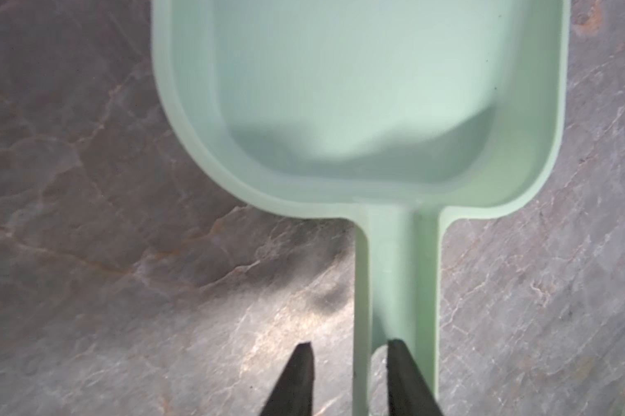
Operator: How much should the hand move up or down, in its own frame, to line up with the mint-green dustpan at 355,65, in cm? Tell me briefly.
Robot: 8.3 centimetres up.
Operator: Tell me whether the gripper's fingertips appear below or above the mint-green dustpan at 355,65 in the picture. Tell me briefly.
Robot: In the picture, the gripper's fingertips are below the mint-green dustpan at 355,65.
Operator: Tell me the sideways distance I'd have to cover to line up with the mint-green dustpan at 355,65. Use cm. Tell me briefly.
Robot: 0.6 centimetres to the right.
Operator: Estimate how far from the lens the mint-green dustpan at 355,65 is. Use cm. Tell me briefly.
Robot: Maybe 10.6 centimetres.
